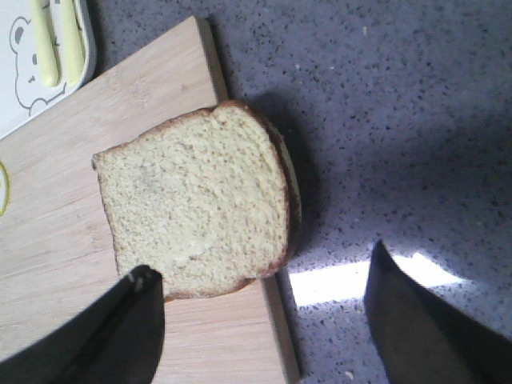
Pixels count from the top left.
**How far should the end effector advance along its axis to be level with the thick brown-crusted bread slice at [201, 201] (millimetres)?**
About 119 mm.

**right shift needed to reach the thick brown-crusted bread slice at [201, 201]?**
No.

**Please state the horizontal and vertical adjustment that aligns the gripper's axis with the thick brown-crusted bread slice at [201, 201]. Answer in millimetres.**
Left: 35 mm, down: 22 mm.

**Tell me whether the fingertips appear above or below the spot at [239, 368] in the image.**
Above.

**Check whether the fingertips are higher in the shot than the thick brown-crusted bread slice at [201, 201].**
No.

